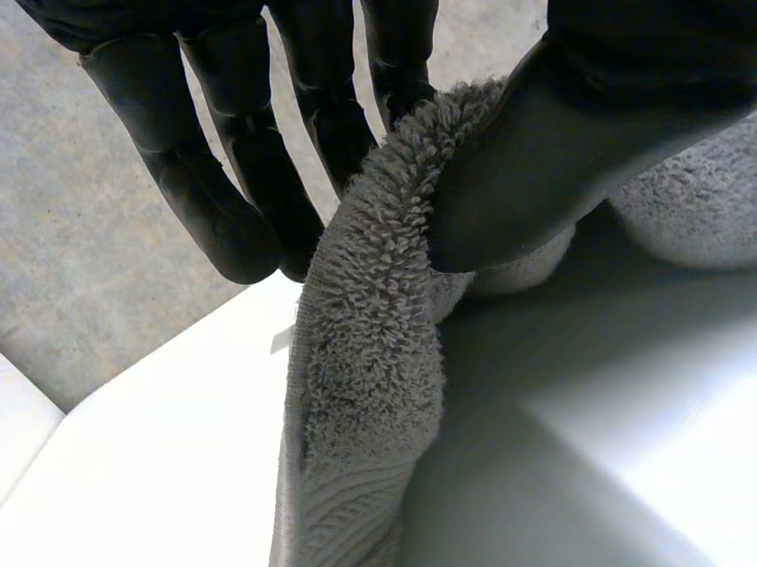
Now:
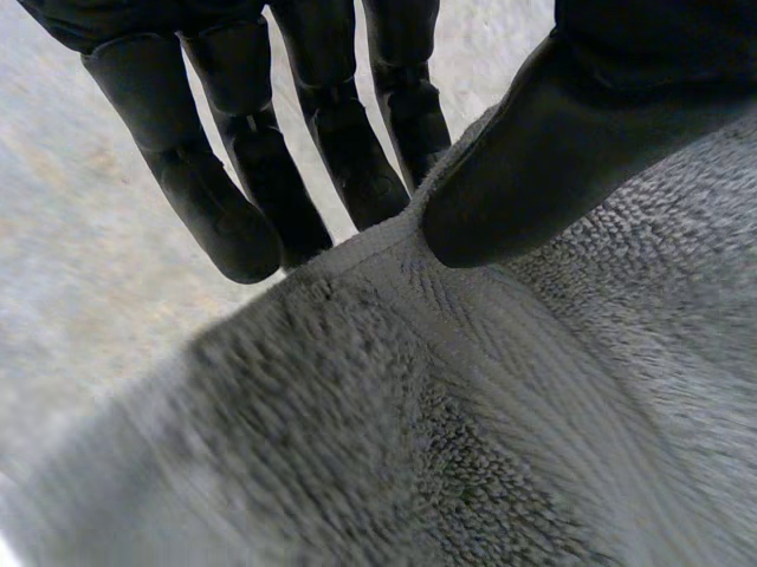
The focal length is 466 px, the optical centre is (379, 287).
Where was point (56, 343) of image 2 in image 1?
[8, 206]
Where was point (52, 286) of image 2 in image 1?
[5, 154]
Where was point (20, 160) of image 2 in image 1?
out of view
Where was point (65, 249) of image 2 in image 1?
[18, 122]
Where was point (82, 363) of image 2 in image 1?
[31, 228]
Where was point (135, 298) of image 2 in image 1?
[82, 177]
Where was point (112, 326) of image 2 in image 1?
[60, 200]
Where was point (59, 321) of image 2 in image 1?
[11, 188]
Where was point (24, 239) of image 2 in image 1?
out of view
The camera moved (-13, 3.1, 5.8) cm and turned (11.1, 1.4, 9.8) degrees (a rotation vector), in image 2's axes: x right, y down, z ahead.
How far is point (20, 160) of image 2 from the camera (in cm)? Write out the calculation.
Same point in image 1: out of view, so can't triangulate
Estimated depth ≈ 53.9 cm
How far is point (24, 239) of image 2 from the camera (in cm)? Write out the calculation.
Same point in image 1: out of view, so can't triangulate
Estimated depth ≈ 53.9 cm
